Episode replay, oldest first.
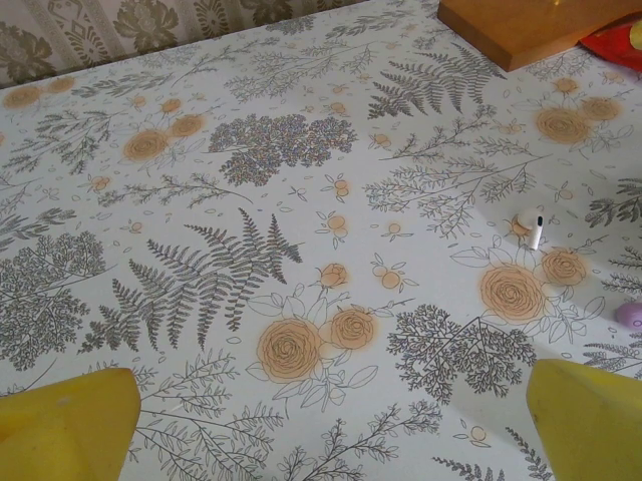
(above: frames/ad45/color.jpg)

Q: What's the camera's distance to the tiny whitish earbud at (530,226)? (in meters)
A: 0.274m
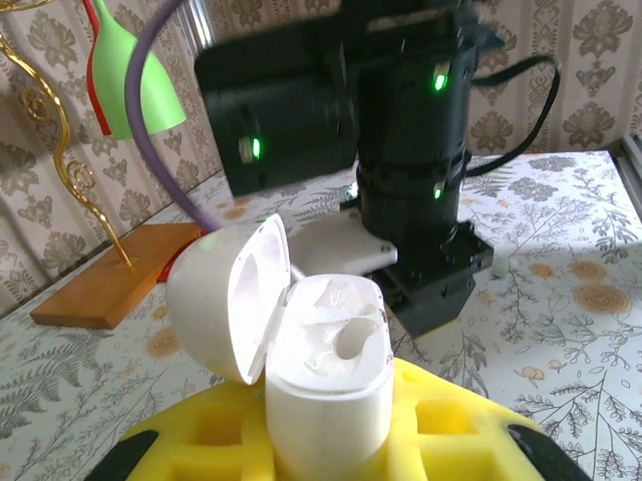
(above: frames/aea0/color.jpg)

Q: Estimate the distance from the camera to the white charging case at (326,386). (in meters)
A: 0.054m
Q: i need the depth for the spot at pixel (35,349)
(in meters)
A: 0.424m
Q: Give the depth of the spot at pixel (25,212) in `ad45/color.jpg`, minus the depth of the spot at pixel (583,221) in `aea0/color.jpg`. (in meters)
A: -0.103m
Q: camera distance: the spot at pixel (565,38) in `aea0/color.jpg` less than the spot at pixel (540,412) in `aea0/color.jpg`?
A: No
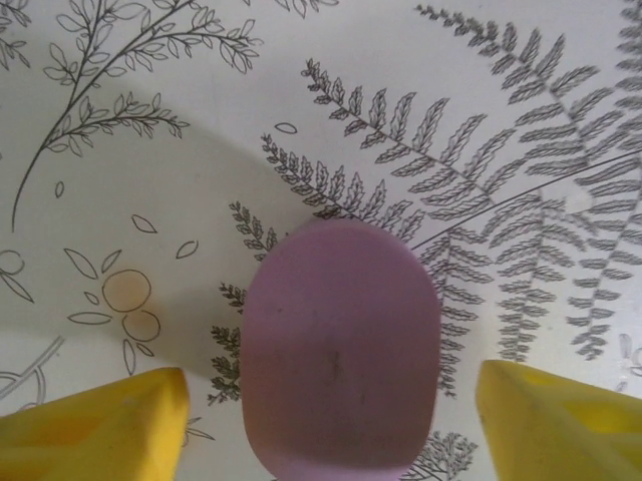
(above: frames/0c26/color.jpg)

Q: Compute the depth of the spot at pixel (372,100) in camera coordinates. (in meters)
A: 0.093m
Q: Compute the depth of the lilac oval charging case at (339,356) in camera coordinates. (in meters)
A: 0.077m
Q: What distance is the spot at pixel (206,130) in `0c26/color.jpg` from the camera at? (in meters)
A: 0.094m
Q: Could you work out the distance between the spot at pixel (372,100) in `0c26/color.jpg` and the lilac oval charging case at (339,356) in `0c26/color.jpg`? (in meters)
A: 0.059m
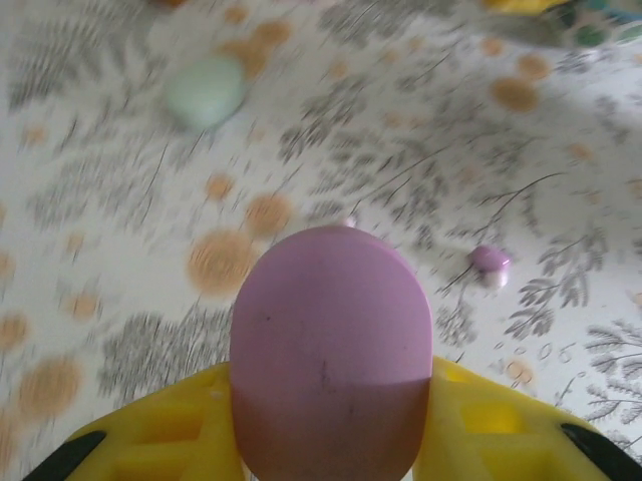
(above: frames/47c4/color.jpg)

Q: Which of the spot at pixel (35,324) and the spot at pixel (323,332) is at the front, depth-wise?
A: The spot at pixel (323,332)
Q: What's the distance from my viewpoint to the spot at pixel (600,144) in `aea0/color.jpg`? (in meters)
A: 0.615m
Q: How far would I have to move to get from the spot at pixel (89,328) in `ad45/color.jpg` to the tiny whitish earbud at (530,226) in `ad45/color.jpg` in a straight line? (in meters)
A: 0.311m
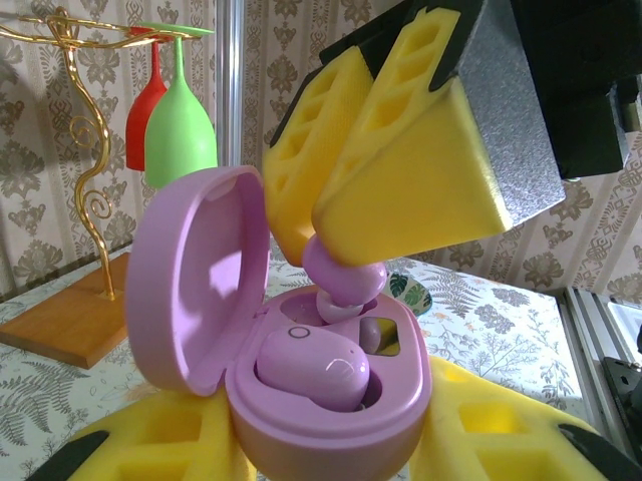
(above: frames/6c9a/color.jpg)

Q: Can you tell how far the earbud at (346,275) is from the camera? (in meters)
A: 0.085m
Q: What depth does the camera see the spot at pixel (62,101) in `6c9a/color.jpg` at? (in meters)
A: 0.527m
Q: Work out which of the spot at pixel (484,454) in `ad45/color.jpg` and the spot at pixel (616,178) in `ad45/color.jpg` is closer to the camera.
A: The spot at pixel (484,454) in `ad45/color.jpg`
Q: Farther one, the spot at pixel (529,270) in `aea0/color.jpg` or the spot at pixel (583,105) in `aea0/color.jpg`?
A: The spot at pixel (583,105) in `aea0/color.jpg`
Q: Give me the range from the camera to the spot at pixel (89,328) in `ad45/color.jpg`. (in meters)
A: 0.262m
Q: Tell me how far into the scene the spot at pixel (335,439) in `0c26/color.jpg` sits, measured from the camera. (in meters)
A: 0.078m
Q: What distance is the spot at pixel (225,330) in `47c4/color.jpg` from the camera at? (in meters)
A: 0.215m
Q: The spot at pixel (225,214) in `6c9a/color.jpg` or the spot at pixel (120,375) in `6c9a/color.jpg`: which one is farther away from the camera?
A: The spot at pixel (120,375) in `6c9a/color.jpg`
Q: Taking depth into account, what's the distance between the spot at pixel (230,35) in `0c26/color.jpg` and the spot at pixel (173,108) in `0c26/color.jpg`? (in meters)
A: 0.022m
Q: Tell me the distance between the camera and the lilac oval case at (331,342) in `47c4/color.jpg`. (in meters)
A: 0.069m
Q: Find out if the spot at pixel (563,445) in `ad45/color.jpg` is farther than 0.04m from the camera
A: Yes
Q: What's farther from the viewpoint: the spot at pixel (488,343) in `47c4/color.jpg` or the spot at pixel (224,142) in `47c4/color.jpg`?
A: The spot at pixel (224,142) in `47c4/color.jpg`
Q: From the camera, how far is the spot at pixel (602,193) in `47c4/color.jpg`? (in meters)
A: 0.273m
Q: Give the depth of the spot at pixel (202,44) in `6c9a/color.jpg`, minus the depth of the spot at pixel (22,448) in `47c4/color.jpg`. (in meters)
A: 0.556m
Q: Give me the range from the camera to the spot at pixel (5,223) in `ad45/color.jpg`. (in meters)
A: 0.319m
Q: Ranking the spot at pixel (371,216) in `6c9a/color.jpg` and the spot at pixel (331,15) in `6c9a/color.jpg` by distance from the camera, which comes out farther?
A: The spot at pixel (331,15) in `6c9a/color.jpg`
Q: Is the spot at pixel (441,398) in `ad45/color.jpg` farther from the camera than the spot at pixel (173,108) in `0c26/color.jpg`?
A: Yes
